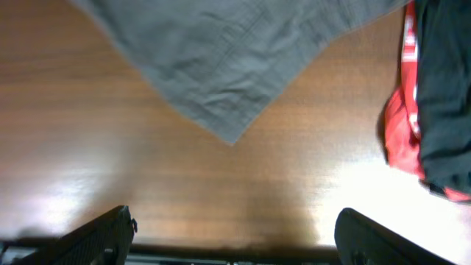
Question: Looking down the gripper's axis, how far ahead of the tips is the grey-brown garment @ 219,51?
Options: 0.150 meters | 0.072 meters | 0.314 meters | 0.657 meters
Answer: 0.314 meters

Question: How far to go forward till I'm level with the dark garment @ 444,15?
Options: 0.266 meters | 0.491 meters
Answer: 0.266 meters

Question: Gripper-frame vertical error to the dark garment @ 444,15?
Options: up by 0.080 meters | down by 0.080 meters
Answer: up by 0.080 meters

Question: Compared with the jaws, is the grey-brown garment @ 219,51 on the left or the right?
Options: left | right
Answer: left

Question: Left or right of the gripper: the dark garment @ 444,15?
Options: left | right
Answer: right

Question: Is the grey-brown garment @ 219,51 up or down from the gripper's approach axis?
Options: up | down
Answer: up

